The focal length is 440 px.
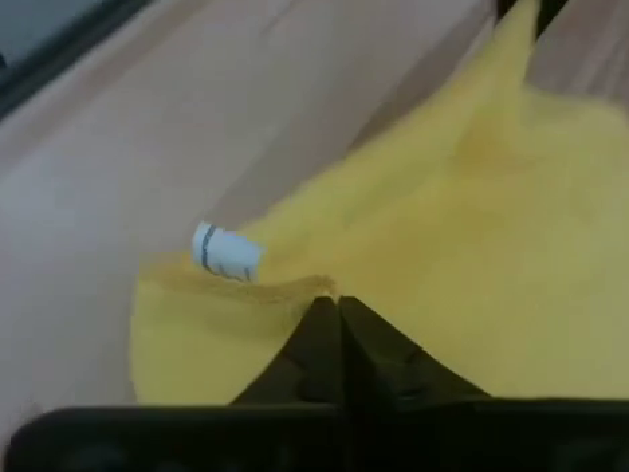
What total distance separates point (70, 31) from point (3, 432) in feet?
0.567

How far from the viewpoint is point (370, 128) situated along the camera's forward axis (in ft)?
0.612

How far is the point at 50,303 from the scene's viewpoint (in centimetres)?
14.3

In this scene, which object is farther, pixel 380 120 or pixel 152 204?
pixel 380 120

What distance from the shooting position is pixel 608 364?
150mm

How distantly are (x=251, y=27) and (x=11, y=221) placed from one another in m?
0.136

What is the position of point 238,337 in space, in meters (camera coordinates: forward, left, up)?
(0.140, 0.025, -0.033)

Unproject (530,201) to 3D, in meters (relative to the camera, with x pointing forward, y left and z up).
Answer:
(0.172, -0.083, 0.013)

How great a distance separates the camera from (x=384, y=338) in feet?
0.266

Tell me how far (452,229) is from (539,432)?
0.437 feet

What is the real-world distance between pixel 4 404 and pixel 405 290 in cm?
13.4

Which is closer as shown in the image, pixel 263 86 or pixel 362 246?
pixel 362 246

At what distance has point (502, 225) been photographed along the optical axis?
16.7cm

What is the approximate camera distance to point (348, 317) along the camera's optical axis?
92mm

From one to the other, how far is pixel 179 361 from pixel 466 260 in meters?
0.105

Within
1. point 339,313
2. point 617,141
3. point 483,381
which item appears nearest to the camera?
point 339,313

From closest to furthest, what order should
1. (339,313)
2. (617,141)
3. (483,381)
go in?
(339,313)
(483,381)
(617,141)

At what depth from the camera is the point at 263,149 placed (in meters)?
0.178

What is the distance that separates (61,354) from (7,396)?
0.75 inches

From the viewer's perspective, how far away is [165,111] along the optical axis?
182 mm

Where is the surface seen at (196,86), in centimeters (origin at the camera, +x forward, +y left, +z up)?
(18.9, 5.2, 6.6)

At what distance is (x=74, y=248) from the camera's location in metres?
0.152

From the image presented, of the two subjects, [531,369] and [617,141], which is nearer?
[531,369]
